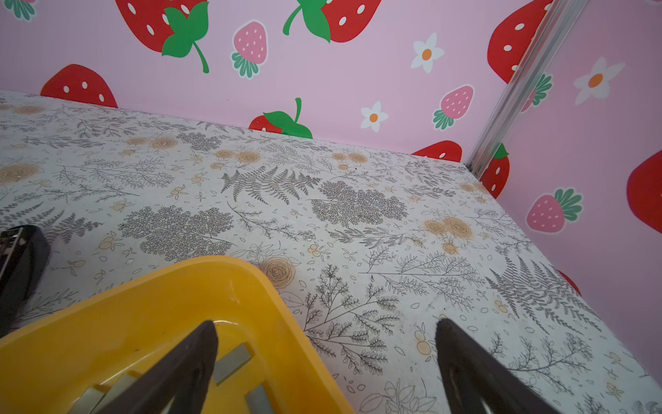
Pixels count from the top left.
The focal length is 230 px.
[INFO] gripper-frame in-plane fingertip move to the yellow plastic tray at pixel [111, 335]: Left 140 millimeters, then down 54 millimeters
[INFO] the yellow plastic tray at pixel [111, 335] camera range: 151 millimeters
